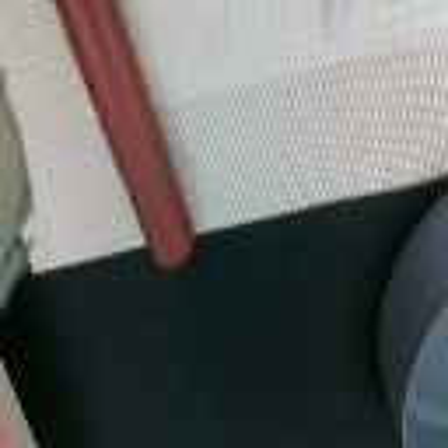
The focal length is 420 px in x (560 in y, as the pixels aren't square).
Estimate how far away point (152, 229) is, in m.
0.173
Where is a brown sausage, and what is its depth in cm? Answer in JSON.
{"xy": [96, 29], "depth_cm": 15.2}
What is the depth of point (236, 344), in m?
0.205
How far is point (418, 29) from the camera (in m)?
0.160
